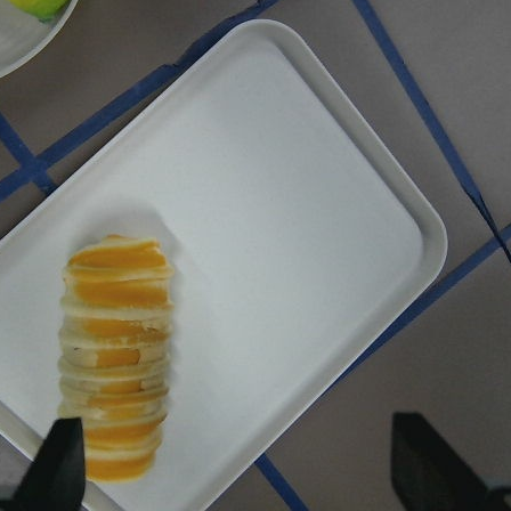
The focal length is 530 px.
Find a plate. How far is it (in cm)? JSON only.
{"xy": [300, 240], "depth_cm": 35.8}
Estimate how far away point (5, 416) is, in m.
0.328
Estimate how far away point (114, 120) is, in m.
0.328
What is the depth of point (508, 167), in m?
0.384
